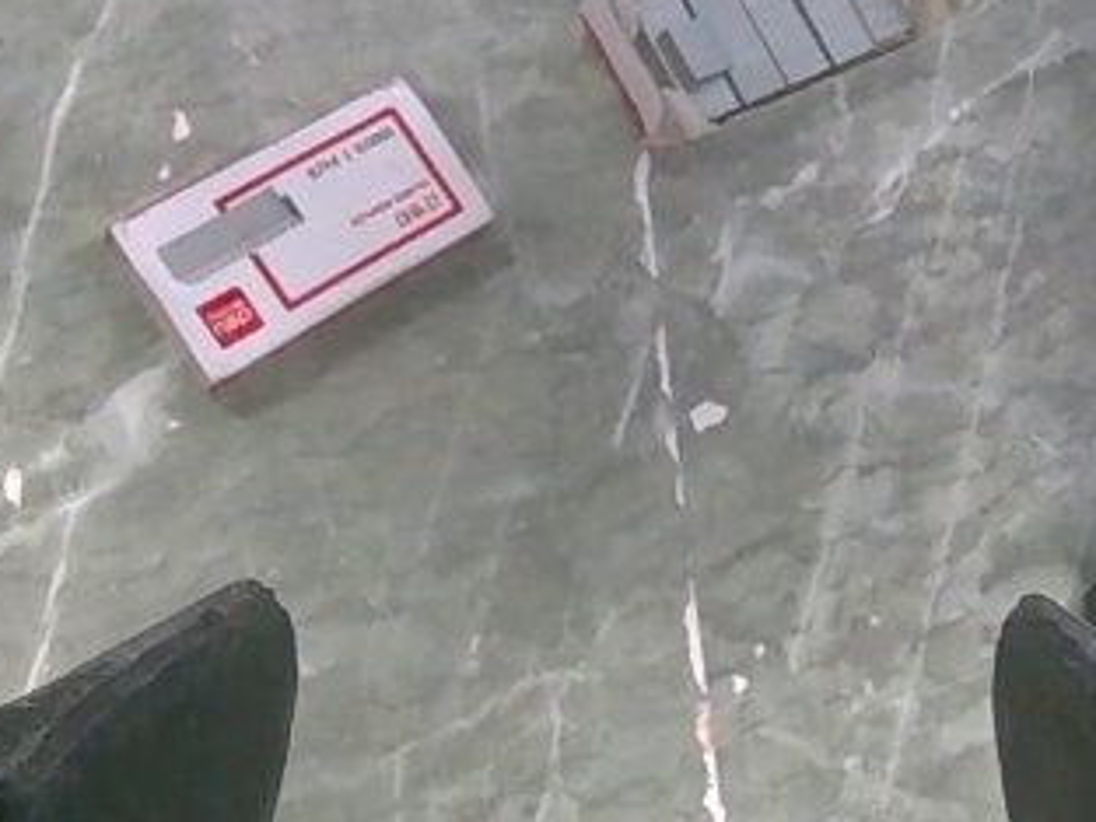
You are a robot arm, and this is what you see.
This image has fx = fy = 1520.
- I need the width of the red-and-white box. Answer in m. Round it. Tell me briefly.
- Best guess: 0.04m.
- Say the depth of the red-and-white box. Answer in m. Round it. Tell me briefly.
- 0.31m, roughly.
